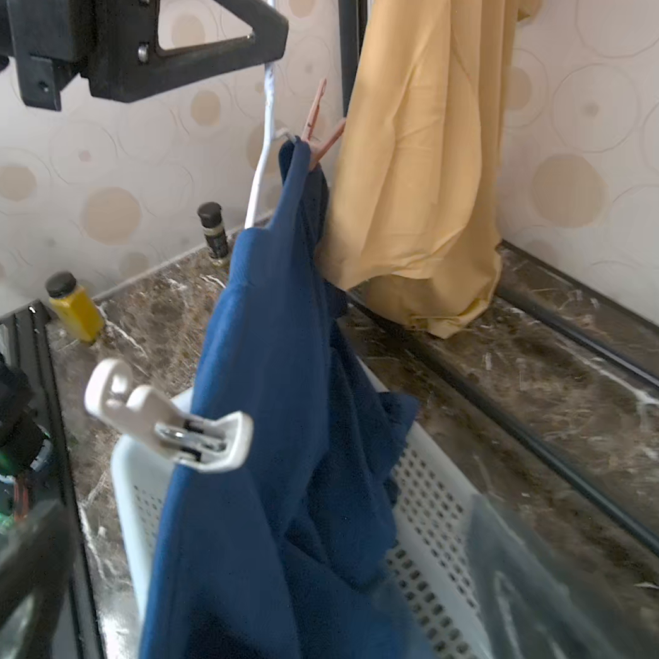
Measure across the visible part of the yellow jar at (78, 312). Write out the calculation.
Physical size ≈ 11.5 cm
Endpoints: (52, 276), (96, 337)
Size in the image = √((96 − 52)² + (337 − 276)²) = 75 px
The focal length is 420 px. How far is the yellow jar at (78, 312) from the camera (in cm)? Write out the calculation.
Depth = focal length × physical size ÷ size in the image = 420 × 11.5 ÷ 75 = 64.4 cm
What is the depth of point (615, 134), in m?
0.527
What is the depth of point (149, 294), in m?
0.746
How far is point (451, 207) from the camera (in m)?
0.290
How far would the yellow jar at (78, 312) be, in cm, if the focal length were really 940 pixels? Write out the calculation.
Depth = focal length × physical size ÷ size in the image = 940 × 11.5 ÷ 75 = 144.1 cm
